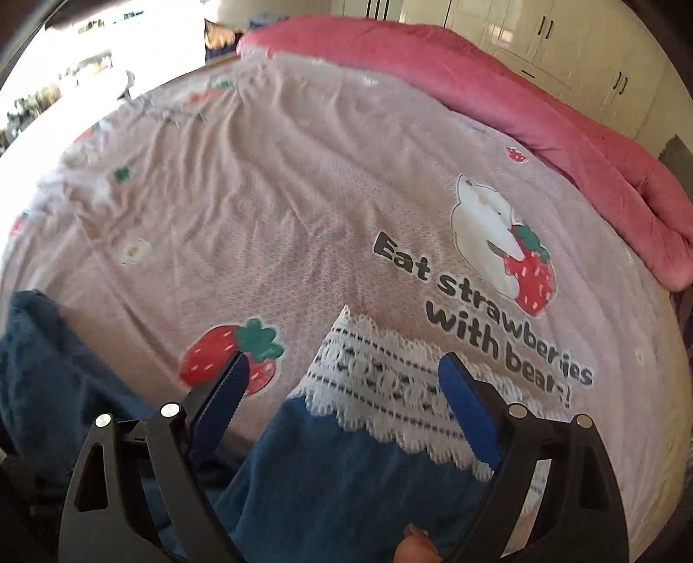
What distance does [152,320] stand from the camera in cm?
16.4

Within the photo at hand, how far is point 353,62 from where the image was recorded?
1.365ft

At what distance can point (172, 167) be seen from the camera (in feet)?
0.81

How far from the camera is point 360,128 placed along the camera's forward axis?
304mm

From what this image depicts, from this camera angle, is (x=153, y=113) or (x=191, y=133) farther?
(x=153, y=113)

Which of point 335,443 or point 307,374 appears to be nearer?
point 335,443

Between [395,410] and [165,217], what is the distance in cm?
26.0

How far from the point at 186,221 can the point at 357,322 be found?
18.3 centimetres

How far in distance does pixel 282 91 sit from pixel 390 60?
0.801ft

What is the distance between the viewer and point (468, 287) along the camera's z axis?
0.675ft

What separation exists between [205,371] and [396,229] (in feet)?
0.62

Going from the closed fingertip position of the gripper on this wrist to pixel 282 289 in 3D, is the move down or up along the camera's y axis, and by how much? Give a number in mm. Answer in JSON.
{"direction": "up", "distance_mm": 33}

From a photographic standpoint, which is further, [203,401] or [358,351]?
[358,351]

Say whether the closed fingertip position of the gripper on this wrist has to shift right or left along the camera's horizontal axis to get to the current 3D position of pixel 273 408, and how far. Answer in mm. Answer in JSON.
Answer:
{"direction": "left", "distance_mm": 45}

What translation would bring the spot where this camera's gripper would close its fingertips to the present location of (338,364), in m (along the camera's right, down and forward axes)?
(-0.005, 0.010, 0.021)

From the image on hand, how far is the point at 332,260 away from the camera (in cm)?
20.4

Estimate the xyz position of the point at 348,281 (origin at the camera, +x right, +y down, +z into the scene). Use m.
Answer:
(0.003, -0.003, 0.197)

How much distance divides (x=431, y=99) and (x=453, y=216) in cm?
31.3

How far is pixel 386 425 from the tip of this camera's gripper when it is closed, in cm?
5.0

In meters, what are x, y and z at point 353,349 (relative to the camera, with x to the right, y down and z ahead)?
(0.006, 0.038, 0.155)

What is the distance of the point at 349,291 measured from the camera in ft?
0.64

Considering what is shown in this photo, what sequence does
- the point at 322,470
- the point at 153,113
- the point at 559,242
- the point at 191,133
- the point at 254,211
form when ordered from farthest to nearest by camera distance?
1. the point at 153,113
2. the point at 191,133
3. the point at 559,242
4. the point at 254,211
5. the point at 322,470

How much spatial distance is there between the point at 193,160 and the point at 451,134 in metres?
0.35

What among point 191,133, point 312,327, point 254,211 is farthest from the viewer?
point 191,133

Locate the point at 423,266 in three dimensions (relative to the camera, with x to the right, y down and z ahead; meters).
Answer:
(0.065, -0.015, 0.210)

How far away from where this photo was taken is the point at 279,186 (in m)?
0.24

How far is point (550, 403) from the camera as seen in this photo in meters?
0.16
